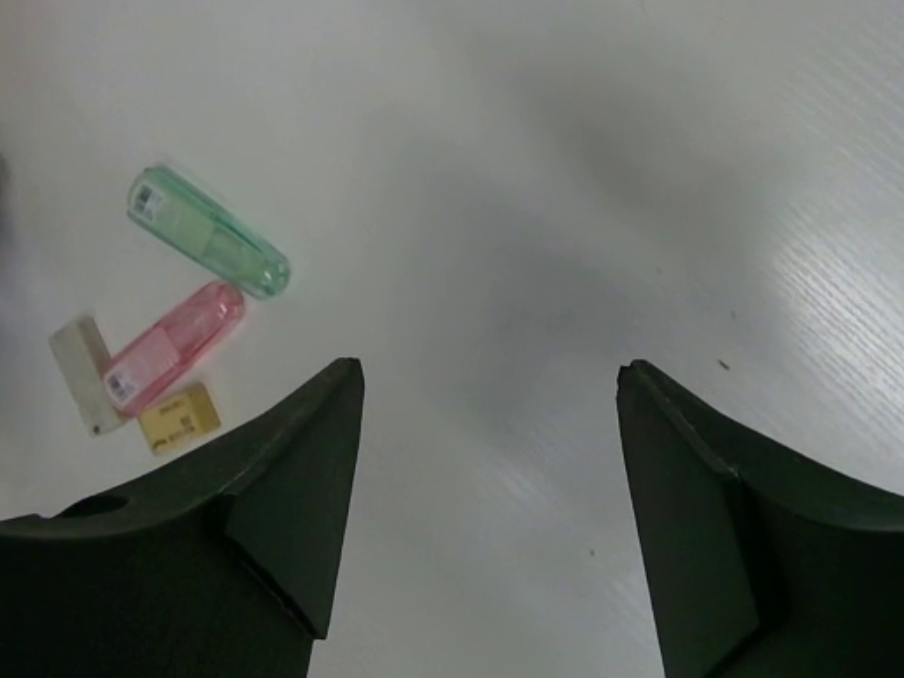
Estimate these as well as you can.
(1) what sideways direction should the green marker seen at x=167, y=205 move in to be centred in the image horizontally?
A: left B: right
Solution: B: right
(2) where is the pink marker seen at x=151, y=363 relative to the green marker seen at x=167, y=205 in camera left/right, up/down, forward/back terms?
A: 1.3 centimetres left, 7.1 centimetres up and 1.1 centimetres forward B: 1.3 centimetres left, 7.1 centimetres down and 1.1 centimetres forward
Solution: B: 1.3 centimetres left, 7.1 centimetres down and 1.1 centimetres forward
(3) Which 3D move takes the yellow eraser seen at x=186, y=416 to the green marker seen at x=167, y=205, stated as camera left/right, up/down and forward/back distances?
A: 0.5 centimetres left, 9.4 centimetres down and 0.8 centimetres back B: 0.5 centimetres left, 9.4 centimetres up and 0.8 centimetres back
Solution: B: 0.5 centimetres left, 9.4 centimetres up and 0.8 centimetres back
